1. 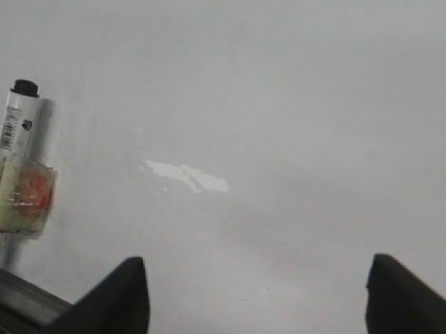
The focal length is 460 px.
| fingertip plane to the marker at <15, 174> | 0.170 m |
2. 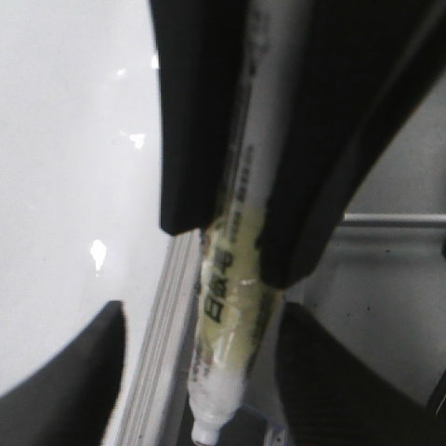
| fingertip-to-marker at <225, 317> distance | 0.019 m |
